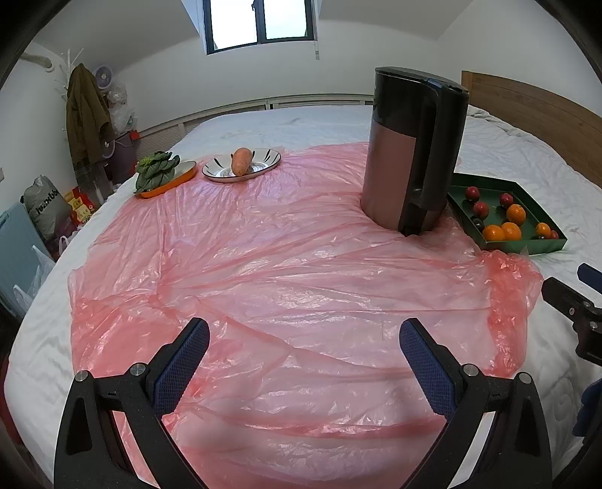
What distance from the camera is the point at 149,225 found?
0.33 meters

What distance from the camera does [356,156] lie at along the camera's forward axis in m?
0.49

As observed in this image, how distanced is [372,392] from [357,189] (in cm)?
34.5

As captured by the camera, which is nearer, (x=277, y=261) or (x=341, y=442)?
(x=341, y=442)

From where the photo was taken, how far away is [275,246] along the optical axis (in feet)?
0.90

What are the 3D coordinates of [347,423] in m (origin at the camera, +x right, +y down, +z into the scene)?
(0.029, 0.110, 0.118)

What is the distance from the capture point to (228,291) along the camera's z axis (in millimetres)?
218

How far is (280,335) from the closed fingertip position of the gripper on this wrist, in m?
0.06

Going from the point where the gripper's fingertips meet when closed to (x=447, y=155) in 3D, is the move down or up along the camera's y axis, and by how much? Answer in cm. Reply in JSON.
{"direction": "up", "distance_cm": 13.0}

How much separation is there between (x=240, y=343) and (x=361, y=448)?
0.391ft

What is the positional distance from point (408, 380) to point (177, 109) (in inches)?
89.48

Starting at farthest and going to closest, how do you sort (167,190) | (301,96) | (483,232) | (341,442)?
(301,96), (167,190), (483,232), (341,442)

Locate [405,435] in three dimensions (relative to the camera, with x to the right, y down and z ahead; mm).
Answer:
(67, 118, 105)

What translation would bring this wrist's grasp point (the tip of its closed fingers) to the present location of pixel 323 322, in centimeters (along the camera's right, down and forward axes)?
(1.8, 2.2, 5.2)

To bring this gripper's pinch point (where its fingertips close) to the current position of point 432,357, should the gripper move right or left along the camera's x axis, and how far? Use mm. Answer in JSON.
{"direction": "right", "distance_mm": 50}

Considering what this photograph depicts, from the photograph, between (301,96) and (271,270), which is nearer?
(271,270)

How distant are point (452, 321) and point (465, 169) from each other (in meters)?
0.51

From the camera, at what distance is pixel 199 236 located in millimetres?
300

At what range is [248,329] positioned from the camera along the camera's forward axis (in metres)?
0.18

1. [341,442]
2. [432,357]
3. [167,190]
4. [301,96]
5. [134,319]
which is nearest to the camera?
[432,357]

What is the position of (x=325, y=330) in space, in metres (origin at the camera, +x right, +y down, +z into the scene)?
(0.019, 0.061, 0.177)

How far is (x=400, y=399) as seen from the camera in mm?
125

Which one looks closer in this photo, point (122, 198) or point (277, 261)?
point (277, 261)

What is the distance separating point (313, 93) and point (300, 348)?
2.02m

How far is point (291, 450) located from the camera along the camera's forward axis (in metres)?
0.11

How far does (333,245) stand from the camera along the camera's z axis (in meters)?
0.27

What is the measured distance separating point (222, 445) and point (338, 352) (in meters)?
0.11
